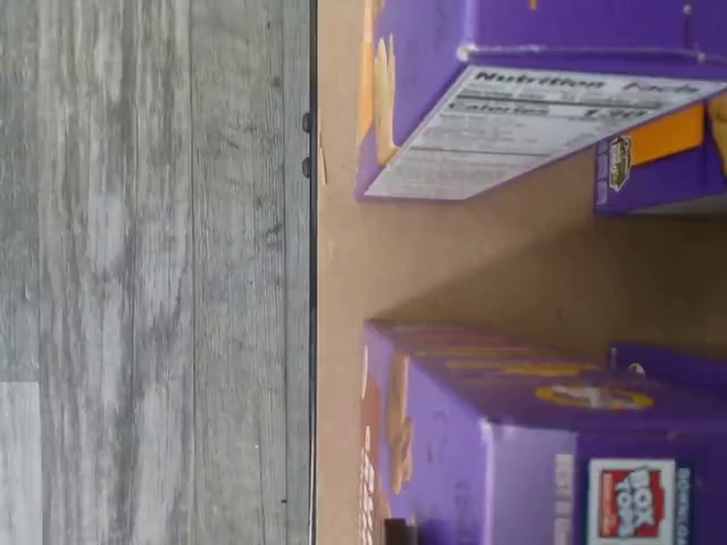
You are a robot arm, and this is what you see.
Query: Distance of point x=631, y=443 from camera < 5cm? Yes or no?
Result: No
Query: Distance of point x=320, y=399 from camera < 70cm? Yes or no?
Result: Yes
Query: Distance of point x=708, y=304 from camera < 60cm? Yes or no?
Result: Yes
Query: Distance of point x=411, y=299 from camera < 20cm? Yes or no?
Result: No
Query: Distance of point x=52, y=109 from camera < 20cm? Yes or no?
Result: No
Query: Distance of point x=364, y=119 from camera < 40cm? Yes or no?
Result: Yes
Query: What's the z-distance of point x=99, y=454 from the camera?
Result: Approx. 35.0cm
